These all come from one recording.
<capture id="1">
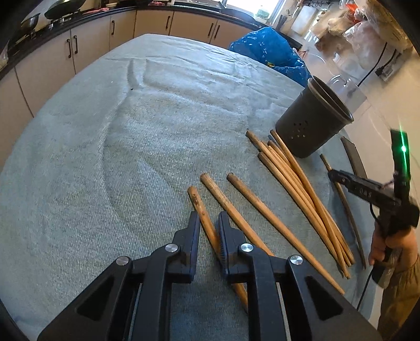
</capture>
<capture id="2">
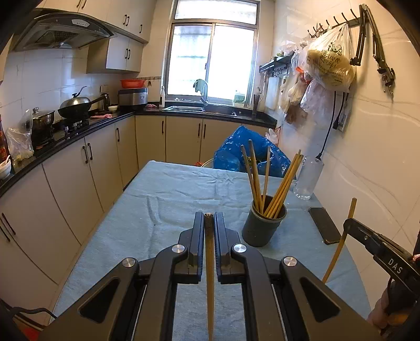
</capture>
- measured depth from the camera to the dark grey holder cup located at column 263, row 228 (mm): 309
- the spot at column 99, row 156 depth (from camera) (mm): 1020
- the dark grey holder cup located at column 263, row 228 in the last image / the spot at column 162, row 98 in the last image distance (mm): 1794
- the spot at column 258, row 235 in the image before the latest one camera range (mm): 134
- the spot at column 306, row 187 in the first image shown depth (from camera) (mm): 171
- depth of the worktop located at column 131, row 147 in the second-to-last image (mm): 139
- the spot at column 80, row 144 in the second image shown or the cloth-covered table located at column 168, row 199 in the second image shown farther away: spot at column 80, row 144 in the second image shown
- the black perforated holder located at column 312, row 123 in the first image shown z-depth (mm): 161
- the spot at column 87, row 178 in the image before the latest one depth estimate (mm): 111
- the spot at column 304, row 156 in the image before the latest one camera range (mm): 206
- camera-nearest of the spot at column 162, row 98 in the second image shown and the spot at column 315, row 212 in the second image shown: spot at column 315, row 212 in the second image shown
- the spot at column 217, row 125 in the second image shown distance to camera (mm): 1483
